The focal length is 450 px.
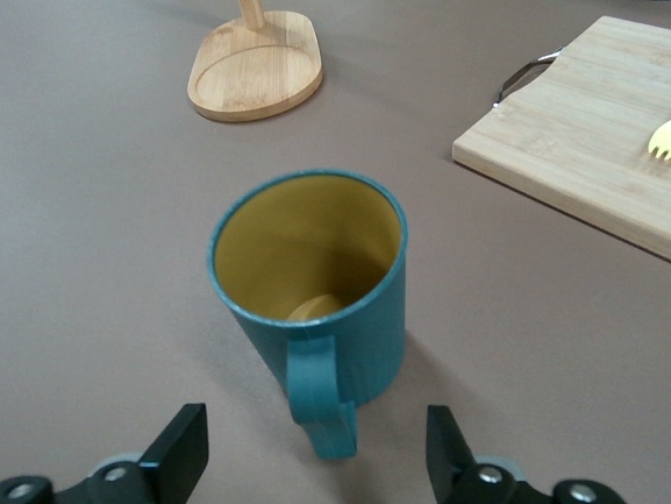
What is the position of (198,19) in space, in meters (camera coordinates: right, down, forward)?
(-0.180, -0.305, 0.601)

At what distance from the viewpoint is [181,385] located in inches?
10.11

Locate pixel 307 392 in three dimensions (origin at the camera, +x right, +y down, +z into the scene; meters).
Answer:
(-0.010, 0.050, 0.158)

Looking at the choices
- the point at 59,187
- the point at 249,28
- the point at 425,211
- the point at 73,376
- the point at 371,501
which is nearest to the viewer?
the point at 371,501

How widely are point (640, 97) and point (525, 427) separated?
0.914 feet

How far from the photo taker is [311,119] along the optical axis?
0.414 meters

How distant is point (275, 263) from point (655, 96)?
1.047 ft

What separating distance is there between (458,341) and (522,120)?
191 millimetres

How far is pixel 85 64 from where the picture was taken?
55.6 cm

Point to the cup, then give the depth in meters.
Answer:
[312,290], 0.274 meters

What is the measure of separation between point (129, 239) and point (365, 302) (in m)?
0.247

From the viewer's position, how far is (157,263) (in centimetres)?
32.3

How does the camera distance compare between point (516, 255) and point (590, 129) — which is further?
point (590, 129)

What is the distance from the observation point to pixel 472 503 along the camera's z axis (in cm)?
9.5

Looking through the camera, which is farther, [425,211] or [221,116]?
[221,116]

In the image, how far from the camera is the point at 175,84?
492mm

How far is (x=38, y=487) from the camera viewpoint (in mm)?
102

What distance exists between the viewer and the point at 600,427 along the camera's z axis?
0.210 meters

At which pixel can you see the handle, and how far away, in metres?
(323, 403), 0.158 metres
